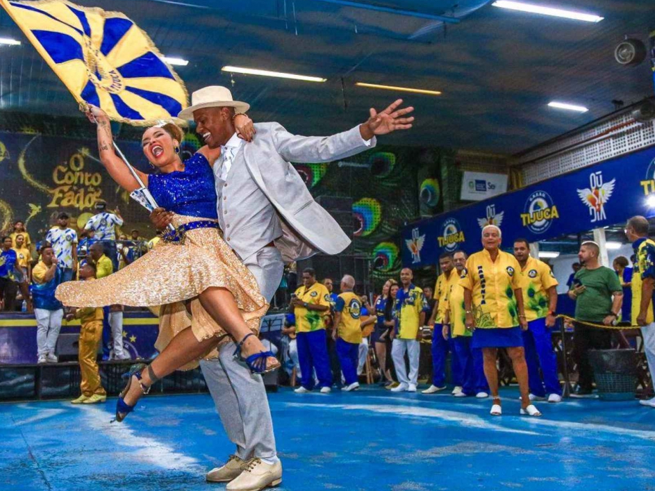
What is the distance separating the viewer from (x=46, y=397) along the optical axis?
30.7 ft

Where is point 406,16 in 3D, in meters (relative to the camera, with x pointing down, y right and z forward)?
(-3.89, 1.34, 11.85)

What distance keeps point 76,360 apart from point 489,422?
7.27m

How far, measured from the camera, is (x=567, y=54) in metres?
14.2

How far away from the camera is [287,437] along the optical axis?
15.2ft

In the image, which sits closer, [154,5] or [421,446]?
[421,446]

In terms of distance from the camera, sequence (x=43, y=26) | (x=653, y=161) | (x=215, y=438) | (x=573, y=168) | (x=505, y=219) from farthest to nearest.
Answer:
(x=573, y=168)
(x=505, y=219)
(x=653, y=161)
(x=215, y=438)
(x=43, y=26)

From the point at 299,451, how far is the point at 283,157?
5.79 ft

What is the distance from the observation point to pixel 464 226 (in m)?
16.6

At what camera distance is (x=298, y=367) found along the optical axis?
11282mm

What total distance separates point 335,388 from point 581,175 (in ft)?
21.5

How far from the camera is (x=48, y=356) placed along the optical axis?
390 inches

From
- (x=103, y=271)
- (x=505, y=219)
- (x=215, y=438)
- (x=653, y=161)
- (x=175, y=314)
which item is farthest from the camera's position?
(x=505, y=219)

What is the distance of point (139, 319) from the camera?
1186 centimetres

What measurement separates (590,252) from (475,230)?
819cm

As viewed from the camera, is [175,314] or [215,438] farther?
[215,438]

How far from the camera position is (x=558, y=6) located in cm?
1220

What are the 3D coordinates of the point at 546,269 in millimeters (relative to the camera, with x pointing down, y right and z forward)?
(249, 2353, 7733)

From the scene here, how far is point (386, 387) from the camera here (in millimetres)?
11065

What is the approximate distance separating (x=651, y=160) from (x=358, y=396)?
22.6ft

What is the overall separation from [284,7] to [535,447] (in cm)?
930

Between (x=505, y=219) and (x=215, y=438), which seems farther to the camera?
(x=505, y=219)

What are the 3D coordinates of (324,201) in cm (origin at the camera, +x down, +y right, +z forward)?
(-96, -7, 1506)
